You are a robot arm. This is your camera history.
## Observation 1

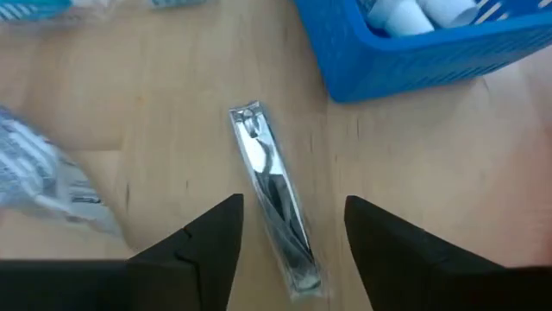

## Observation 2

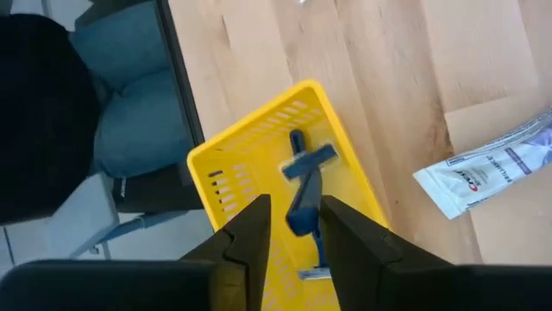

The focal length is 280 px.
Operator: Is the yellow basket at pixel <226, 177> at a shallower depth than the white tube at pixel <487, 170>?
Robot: No
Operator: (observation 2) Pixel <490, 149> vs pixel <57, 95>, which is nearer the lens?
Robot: The nearer one is pixel <490, 149>.
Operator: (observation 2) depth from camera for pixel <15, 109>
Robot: About 0.466m.
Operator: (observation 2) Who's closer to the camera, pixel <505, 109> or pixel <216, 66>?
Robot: pixel <505, 109>
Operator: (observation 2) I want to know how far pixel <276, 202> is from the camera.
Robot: That's 0.230m.
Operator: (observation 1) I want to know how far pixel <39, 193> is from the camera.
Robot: Approximately 0.087m.
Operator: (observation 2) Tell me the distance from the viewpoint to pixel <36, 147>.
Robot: Approximately 0.491m.
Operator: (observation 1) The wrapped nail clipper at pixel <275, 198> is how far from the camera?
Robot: About 0.108m from the camera.
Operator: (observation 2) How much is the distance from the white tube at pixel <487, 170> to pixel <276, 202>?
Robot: Around 0.142m, point to point.
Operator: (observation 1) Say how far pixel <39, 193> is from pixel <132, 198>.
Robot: I'd say 0.031m.
